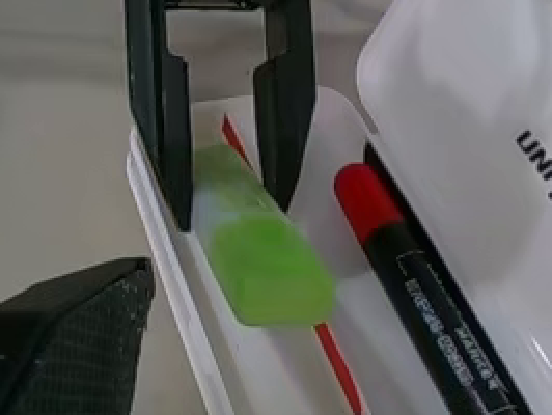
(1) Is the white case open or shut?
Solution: Open
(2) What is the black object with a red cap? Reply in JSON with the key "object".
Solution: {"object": "marker"}
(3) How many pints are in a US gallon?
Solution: There are 8 US pints in a US gallon.
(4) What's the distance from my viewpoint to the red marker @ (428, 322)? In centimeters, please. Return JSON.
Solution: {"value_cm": 25.0}
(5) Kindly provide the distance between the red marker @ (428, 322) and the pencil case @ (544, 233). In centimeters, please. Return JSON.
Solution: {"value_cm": 4.5}
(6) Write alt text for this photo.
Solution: A black gripper reaches into a white case holding a translucent green object and a black marker with a red cap.
